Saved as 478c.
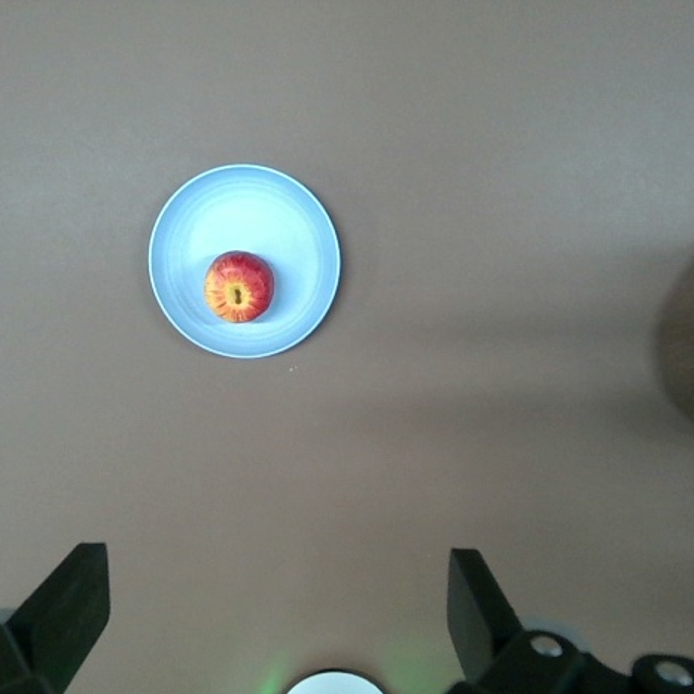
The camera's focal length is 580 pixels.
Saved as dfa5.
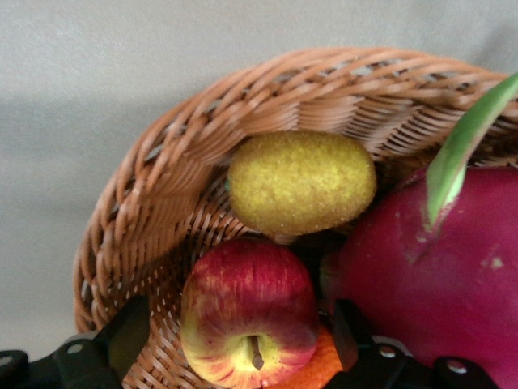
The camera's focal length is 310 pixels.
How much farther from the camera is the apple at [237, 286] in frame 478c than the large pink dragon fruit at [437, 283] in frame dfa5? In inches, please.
18.1 inches
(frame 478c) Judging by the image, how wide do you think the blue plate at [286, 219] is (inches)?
roughly 7.8 inches
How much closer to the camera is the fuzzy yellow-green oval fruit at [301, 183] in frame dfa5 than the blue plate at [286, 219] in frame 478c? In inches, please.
19.1 inches
